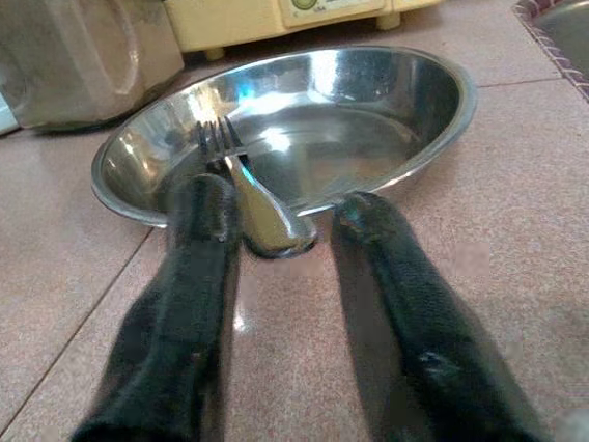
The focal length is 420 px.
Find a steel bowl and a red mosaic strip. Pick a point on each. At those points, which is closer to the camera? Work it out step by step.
Steel bowl: pixel (334, 122), depth ≈ 22.0 cm
Red mosaic strip: pixel (539, 1), depth ≈ 33.0 cm
Compare the depths: 22.0 < 33.0
Closer to the camera: steel bowl
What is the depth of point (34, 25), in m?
0.261
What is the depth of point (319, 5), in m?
0.311
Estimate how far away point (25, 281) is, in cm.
17.7
